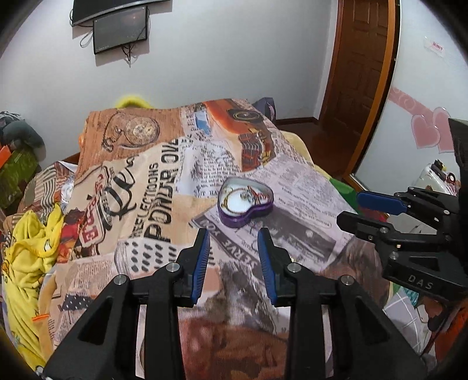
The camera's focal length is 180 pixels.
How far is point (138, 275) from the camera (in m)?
0.185
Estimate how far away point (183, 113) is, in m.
0.750
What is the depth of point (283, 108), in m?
1.769
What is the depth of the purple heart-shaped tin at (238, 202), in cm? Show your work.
Actual size ≈ 9.6 cm
Edge pixels: (217, 201), (272, 206)
Size in the image = sqrt((272 - 217)^2 + (206 - 201)^2) = 55 px
Depth = focal length * actual size / size in the image = 180 * 9.6 / 55 = 31.4 cm
